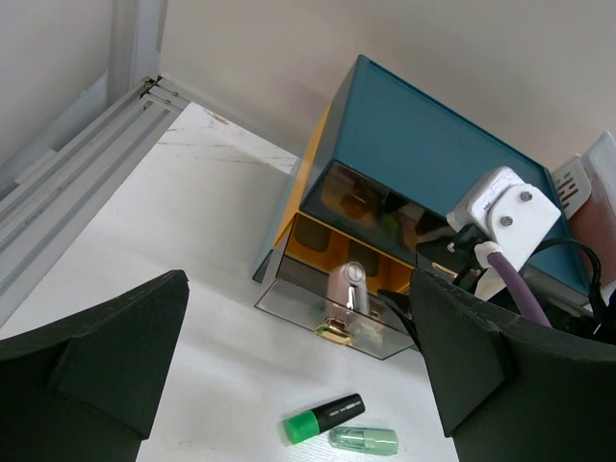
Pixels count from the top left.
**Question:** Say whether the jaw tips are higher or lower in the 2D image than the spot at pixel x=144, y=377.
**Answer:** Higher.

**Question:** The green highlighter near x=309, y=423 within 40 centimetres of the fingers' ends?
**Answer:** Yes.

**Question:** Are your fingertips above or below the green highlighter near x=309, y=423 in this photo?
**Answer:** Above.

